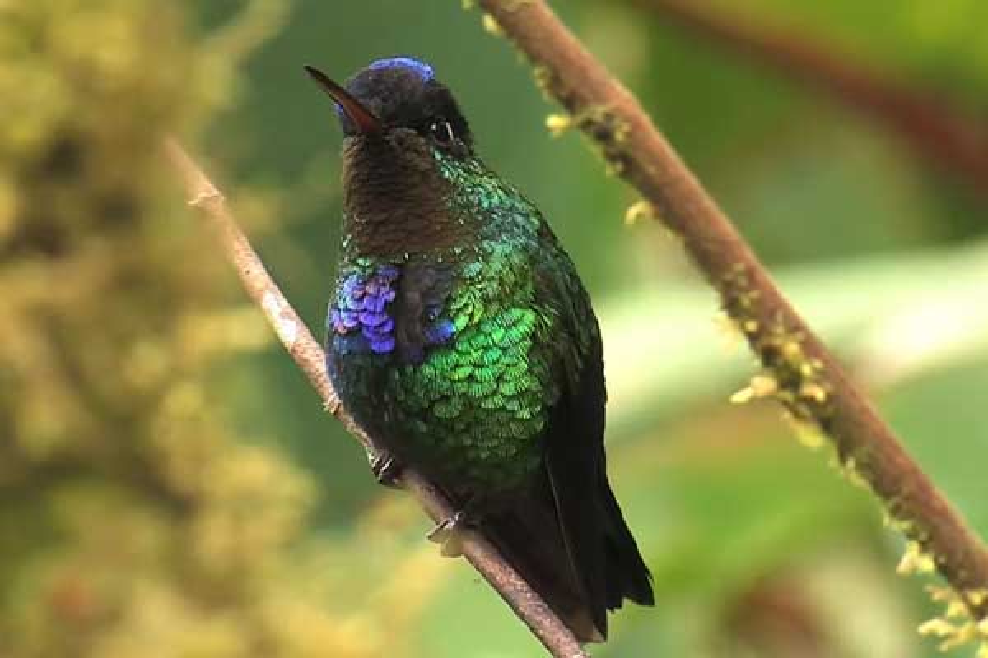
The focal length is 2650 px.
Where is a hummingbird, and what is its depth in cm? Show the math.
Position in the image: (473, 344)
Opposite edges: (359, 73), (596, 640)
Span in pixels = √((596 − 359)² + (640 − 73)²) = 615 px
Real span ≈ 9.0 cm
Distance from the camera = focal length × real span ÷ span in pixels = 2650 × 9.0 ÷ 615 = 38.8 cm
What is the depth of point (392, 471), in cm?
39.4
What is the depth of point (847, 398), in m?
0.378
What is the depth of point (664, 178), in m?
0.364
